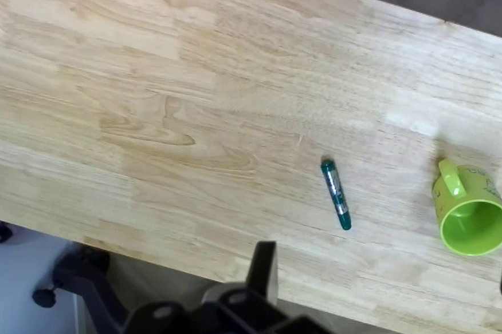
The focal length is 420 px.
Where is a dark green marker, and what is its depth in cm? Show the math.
Pixel: (336, 194)
Edges: (325, 157), (349, 229)
Span in the image = sqrt((349 - 325)^2 + (229 - 157)^2) = 76 px
Physical span ≈ 11.8 cm
Depth = focal length * physical span / span in the image = 420 * 11.8 / 76 = 65.2 cm
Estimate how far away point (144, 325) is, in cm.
10.2
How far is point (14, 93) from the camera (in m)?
0.61
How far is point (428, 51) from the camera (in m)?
0.51
